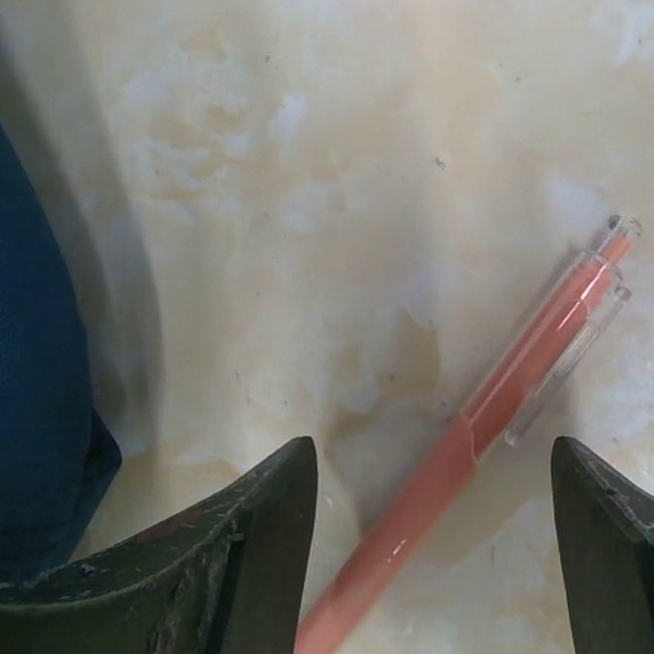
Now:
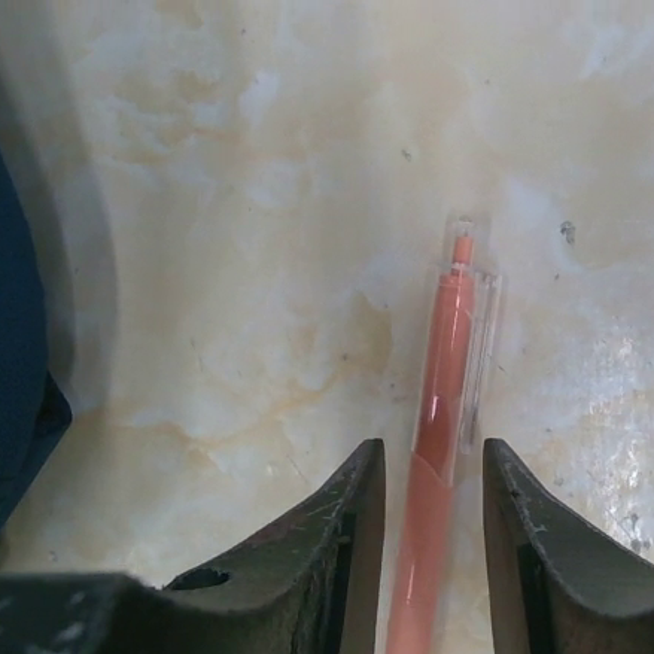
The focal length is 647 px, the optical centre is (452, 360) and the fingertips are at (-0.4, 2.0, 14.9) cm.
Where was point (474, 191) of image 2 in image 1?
[513, 193]
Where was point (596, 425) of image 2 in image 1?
out of view
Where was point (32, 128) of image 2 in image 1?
[70, 177]
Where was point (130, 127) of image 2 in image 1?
[164, 165]
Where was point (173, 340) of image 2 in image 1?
[218, 374]
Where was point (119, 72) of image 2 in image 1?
[151, 112]
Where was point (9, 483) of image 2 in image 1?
[61, 529]
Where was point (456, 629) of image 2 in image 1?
out of view
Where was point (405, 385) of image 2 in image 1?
[457, 402]
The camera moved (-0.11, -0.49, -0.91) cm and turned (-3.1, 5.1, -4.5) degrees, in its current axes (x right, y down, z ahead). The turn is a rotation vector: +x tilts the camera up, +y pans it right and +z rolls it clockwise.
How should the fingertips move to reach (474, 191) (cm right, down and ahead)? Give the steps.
In image 1: (513, 193)
Lens distortion: small
Corrected for the turn = (513, 193) rotated by (3.1, -5.1, 4.5) degrees = (470, 159)
Parallax in y = 159 - 191 = -32 px
Pixels from centre = 159 - 360 = -201 px
Depth = (focal length * move down - pixels from centre * move ahead) / parallax = (647 * (-0.49) - (-201) * (-0.91)) / (-32) = (-317.03 - 182.91) / (-32) = -499.94 / (-32) = 15.6 cm
Right of the camera = (x - centre x) * depth / focal length = (474 - 452) * 15.6 / 647 = 0.5 cm
Down from the camera = (y - centre y) * depth / focal length = (191 - 360) * 15.6 / 647 = -4.1 cm
Offset = (right, down, depth) - fingertips = (0.5, -4.1, 15.6) - (-0.4, 2.0, 14.9) = (0.9, -6.1, 0.7) cm
If I closed now, would that point be between the fingertips? no
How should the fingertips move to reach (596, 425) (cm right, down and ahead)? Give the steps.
In image 1: out of view, so can't triangulate
Depth by eye ~ 16.5 cm
Right of the camera = (x - centre x) * depth / focal length = (596 - 452) * 16.5 / 647 = 3.7 cm
Down from the camera = (y - centre y) * depth / focal length = (425 - 360) * 16.5 / 647 = 1.7 cm
Offset = (right, down, depth) - fingertips = (3.7, 1.7, 16.5) - (-0.4, 2.0, 14.9) = (4.1, -0.3, 1.6) cm
If I closed now, would that point be between the fingertips? maybe
